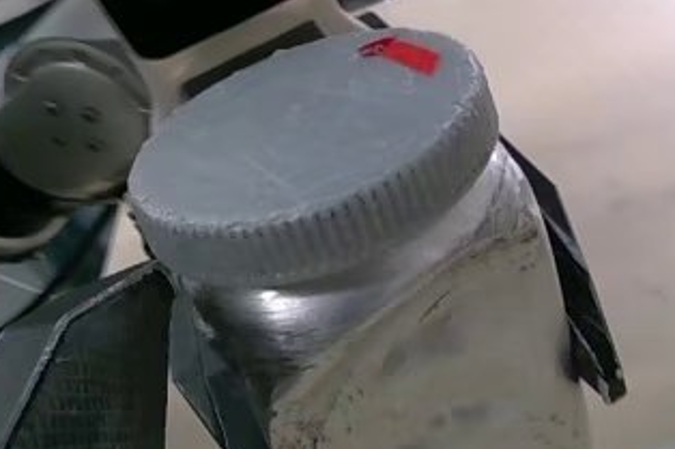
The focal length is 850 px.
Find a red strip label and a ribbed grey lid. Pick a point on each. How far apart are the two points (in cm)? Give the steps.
Red strip label: pixel (413, 54), depth ≈ 10.7 cm
Ribbed grey lid: pixel (327, 151), depth ≈ 9.1 cm
Difference in the image plane ≈ 1.7 cm
Depth difference = 10.7 − 9.1 = 1.6 cm
Straight-line distance = √(difference in the image plane² + depth difference²) = √(1.7² + 1.6²) = 2.3 cm
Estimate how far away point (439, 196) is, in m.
0.086
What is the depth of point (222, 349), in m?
0.100
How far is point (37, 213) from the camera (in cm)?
29.2
